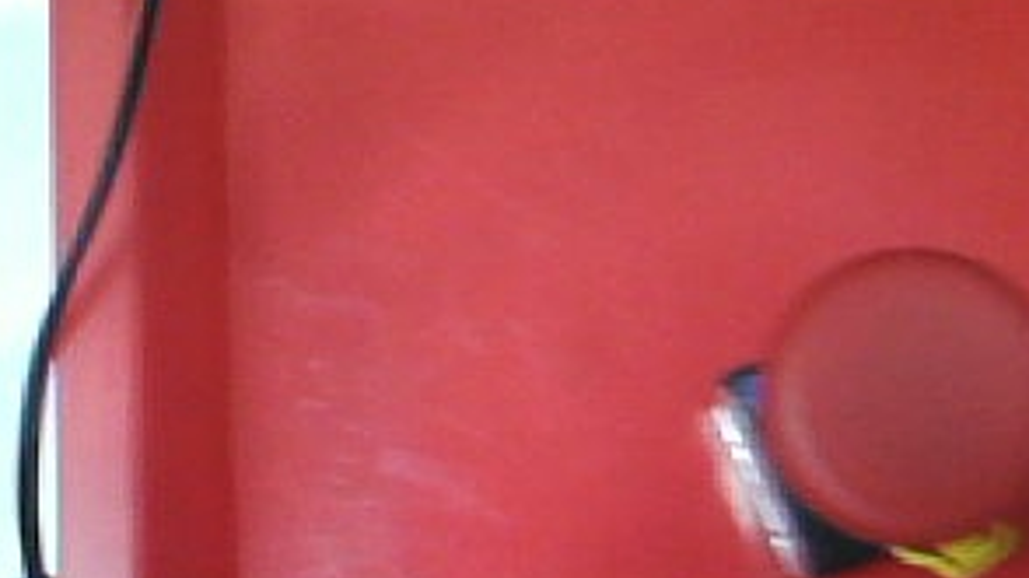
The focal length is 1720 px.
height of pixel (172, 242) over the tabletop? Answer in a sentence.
Relative to the tabletop, the height of pixel (172, 242) is 20 mm.
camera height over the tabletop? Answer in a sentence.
The lens's height over the tabletop is 293 mm.
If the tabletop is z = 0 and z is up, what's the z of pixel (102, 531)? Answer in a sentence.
Relative to the tabletop, the height of pixel (102, 531) is 31 mm.
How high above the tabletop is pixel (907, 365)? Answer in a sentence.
Pixel (907, 365) is 77 mm above the tabletop.
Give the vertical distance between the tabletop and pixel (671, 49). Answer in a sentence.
Relative to the tabletop, the height of pixel (671, 49) is 0 mm.
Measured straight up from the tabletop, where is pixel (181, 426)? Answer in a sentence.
Pixel (181, 426) is 19 mm above the tabletop.
